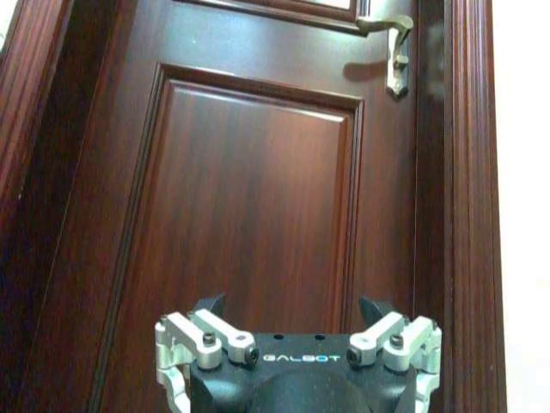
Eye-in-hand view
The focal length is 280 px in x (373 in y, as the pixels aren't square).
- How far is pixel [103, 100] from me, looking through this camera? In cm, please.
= 58.3
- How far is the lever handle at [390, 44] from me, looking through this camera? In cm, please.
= 62.6
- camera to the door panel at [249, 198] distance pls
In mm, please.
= 566
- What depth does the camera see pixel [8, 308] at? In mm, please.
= 445
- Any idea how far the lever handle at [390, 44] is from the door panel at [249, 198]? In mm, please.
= 408
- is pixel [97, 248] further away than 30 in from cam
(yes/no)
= No
